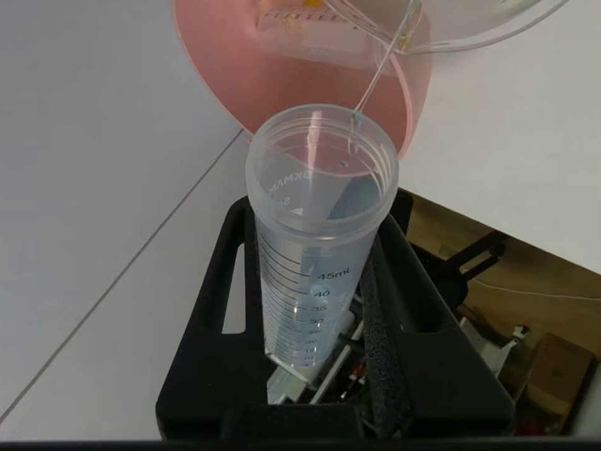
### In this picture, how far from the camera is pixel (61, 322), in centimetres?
33.5 centimetres.

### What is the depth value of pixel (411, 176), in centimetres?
Around 37.0 centimetres.

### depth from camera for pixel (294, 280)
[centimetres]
11.1 centimetres.

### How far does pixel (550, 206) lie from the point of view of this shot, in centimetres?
29.9 centimetres or so.

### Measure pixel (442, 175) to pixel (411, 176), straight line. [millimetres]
roughly 33 millimetres

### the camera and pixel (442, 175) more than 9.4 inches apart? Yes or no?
Yes.

